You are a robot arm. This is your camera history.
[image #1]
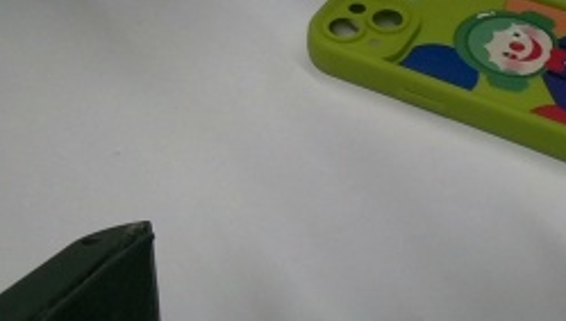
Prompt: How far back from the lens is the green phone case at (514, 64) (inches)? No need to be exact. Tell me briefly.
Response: It's 7in away.

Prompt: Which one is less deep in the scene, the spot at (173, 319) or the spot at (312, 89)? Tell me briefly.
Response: The spot at (173, 319), I think.

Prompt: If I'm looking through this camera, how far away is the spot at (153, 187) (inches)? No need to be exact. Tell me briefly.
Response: That's 7in.

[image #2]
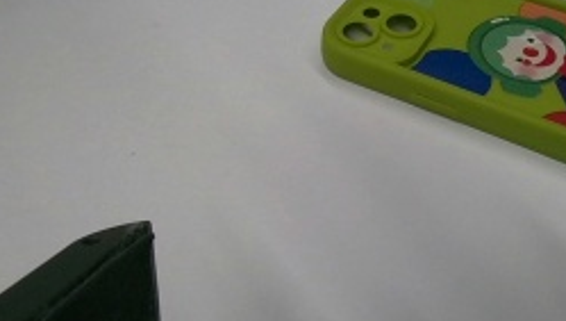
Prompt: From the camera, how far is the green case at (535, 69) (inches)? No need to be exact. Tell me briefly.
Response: About 7in from the camera.

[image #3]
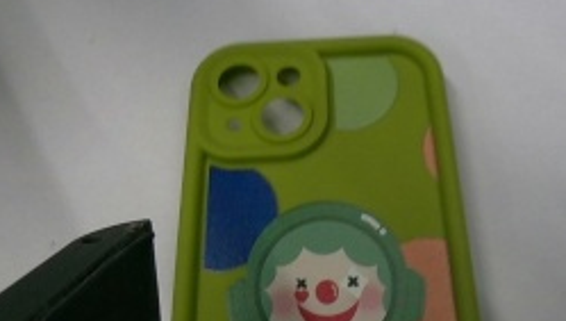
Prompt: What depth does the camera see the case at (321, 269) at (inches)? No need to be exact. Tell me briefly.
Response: 5in, roughly.

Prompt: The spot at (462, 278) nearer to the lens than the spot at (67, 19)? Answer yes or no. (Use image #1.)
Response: yes

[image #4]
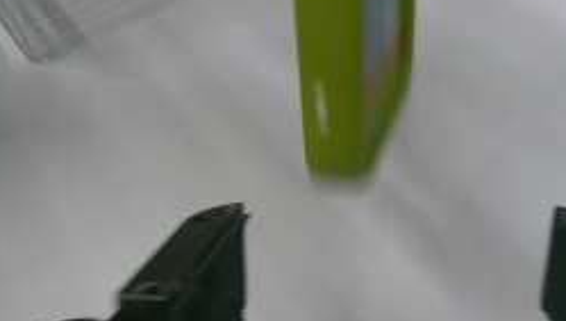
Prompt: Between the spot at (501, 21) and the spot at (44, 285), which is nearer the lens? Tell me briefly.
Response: The spot at (44, 285), I think.

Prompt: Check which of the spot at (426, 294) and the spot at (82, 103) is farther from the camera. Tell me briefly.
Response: The spot at (82, 103) is deeper.

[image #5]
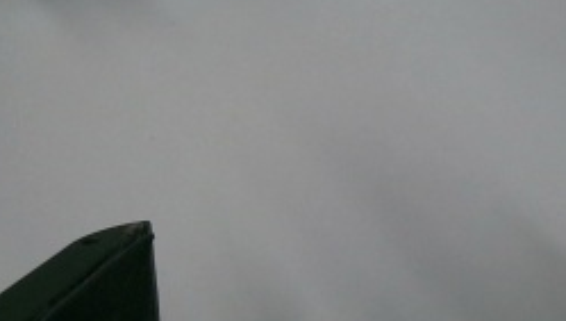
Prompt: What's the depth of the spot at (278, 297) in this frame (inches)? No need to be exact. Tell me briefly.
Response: 6in.

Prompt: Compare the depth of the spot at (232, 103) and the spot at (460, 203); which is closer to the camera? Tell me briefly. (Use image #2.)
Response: The spot at (460, 203) sits closer.

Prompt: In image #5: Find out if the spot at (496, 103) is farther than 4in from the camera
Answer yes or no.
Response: yes

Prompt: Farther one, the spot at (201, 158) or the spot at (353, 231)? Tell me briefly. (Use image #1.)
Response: The spot at (201, 158), it's more distant.

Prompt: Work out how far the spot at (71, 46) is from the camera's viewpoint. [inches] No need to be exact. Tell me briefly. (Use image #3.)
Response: The spot at (71, 46) sits about 7in away.

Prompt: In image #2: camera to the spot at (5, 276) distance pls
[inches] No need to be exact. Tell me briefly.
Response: 7in.

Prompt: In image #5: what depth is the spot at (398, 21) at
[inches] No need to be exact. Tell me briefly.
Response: I'd estimate 9in.

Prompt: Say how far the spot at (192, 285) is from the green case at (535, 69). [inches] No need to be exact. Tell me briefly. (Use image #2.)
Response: My estimate is 6in.

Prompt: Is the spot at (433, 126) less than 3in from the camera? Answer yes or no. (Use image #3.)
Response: no

